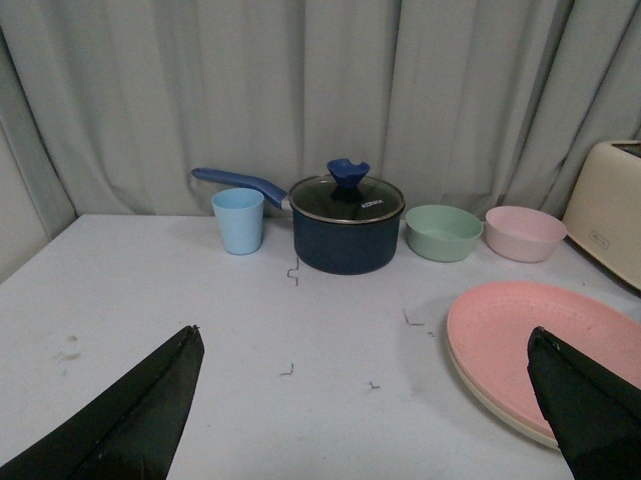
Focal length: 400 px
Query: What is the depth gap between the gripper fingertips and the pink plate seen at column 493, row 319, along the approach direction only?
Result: Approximately 0.288 meters
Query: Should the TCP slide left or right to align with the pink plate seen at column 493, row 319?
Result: Right
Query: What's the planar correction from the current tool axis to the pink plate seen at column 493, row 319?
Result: Right by 0.197 meters, down by 0.243 meters
